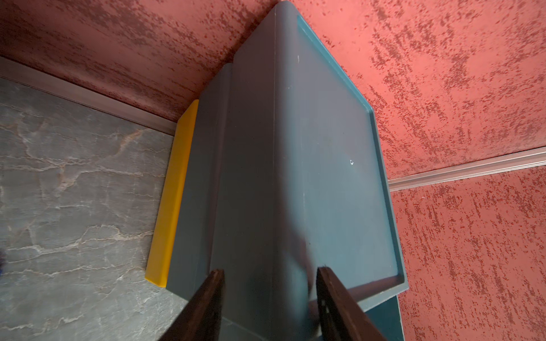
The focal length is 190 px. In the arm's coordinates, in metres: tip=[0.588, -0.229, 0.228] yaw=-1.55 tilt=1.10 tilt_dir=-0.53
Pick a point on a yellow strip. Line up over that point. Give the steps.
Yellow strip: at (158, 265)
Going straight down, the gripper lands at: (271, 277)
Error right in the picture ≈ -0.004 m
Error up in the picture ≈ 0.000 m
Picture right, in the arm's axes = (cos(yaw), sin(yaw)) = (cos(-1.55), sin(-1.55)) = (0.021, -1.000)
Picture up, in the arm's axes = (-sin(yaw), cos(yaw)) = (1.000, 0.021)
Move = error right × picture right + error up × picture up = -0.004 × (0.021, -1.000) + 0.000 × (1.000, 0.021) = (0.000, 0.004) m
Goal = tip + move = (0.588, -0.229) + (0.000, 0.004) = (0.588, -0.225) m
Length of the move = √(0.000² + 0.004²) = 0.004 m
Already lined up (within 0.02 m)? 0.004 < 0.02, so yes
